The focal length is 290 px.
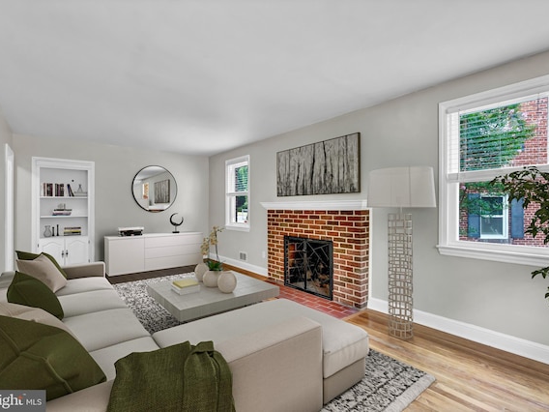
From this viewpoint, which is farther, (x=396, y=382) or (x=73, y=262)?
(x=73, y=262)

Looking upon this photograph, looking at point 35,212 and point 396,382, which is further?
point 35,212

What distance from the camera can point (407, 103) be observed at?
302 cm

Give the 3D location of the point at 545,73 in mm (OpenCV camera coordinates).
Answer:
(2087, -1023, 2148)

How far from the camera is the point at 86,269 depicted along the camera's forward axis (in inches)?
136

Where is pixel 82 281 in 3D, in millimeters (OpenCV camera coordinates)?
(-1956, 776, 3086)

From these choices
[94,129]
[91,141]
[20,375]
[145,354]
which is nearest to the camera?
[20,375]

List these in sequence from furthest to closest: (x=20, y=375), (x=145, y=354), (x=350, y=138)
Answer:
(x=350, y=138), (x=145, y=354), (x=20, y=375)

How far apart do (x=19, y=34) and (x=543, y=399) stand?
4.16 metres

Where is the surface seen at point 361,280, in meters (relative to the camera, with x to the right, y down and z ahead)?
(1.01, 0.87, 3.35)

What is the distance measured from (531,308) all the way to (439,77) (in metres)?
2.08

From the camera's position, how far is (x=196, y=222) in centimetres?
659

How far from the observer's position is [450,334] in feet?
8.68

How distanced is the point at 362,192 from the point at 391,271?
1061 mm

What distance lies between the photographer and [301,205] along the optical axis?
408 cm

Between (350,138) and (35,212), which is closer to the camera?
(350,138)

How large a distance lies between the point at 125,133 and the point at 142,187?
1.46 meters

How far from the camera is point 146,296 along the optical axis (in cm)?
393

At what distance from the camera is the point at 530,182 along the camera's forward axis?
5.78 ft

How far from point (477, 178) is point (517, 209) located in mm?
393

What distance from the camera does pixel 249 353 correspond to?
49.7 inches

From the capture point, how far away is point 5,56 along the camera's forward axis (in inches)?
93.6

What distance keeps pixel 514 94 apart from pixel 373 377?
8.23 ft
